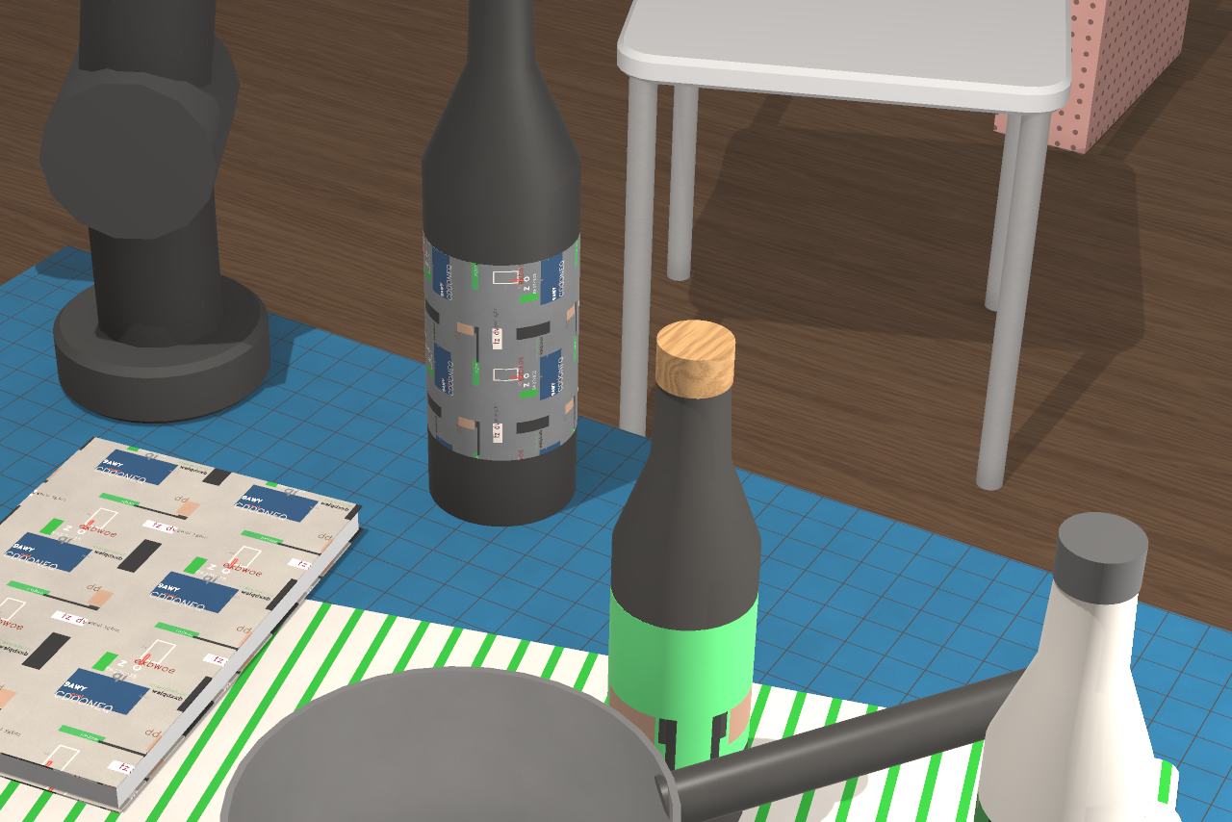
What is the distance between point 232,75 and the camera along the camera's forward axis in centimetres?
127.4

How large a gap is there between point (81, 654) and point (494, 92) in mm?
317

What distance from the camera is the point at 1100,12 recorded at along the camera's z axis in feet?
10.103

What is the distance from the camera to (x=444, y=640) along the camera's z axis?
1127 mm

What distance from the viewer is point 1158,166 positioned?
3.165m

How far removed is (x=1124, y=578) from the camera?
801mm

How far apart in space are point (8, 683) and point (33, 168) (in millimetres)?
2117

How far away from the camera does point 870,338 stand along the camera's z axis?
109.21 inches

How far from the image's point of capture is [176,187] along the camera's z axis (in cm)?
121.4

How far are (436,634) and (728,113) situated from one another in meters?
2.216

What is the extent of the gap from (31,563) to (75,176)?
201 mm

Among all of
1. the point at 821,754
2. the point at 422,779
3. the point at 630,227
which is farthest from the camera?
the point at 630,227

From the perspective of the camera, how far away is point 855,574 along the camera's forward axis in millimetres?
1182

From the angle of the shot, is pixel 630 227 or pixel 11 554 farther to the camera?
pixel 630 227

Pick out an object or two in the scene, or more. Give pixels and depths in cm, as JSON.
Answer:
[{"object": "bottle", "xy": [1076, 693], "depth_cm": 82.5}]

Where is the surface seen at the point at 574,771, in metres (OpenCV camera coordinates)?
(-0.017, 0.145, 0.966)

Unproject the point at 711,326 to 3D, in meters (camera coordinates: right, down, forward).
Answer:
(0.037, -0.032, 0.921)

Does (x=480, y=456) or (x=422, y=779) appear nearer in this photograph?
(x=422, y=779)
